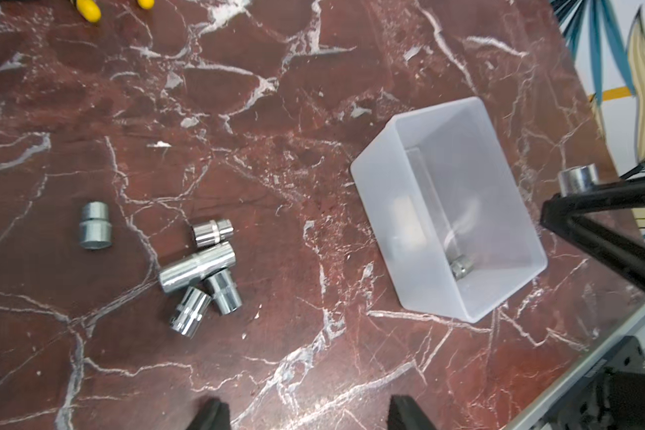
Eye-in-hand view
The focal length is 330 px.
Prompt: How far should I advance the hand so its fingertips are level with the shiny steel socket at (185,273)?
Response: 11.0 cm ahead.

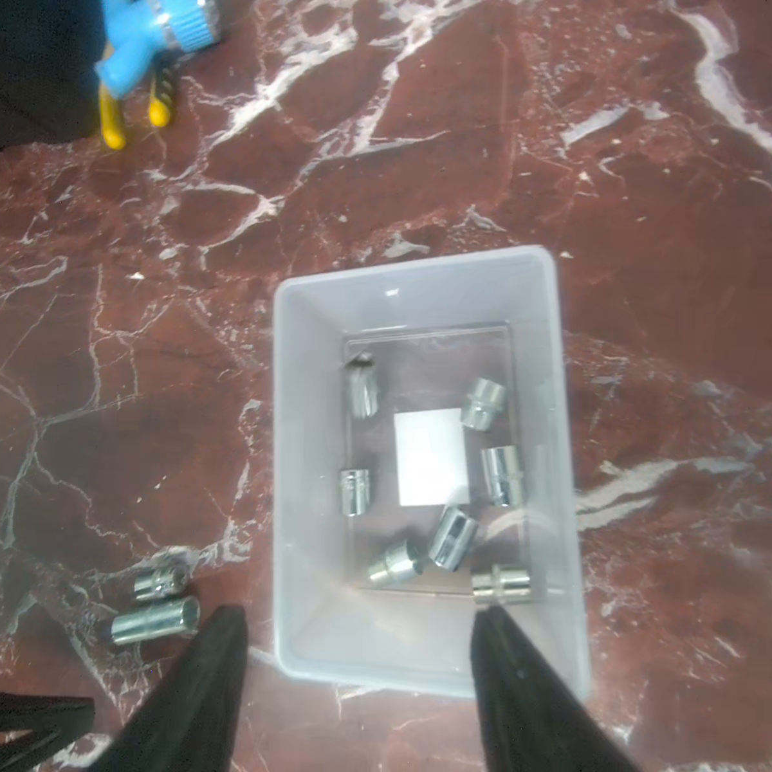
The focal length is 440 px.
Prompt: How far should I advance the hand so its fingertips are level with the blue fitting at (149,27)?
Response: 27.1 cm ahead.

